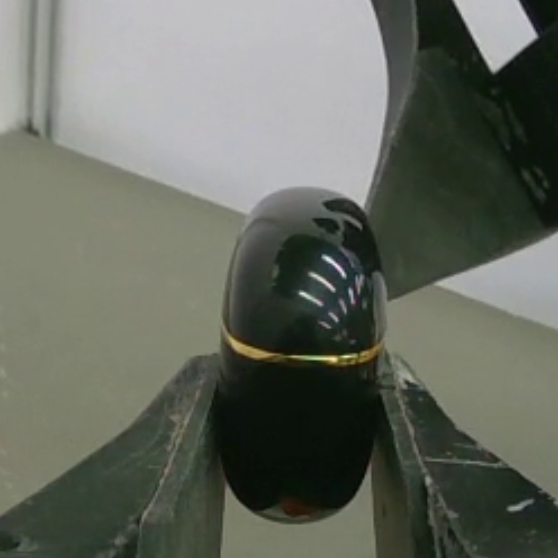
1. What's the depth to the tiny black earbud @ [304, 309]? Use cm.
11.5 cm.
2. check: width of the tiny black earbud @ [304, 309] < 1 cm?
No.
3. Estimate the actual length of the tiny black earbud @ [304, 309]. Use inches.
1.9 in.
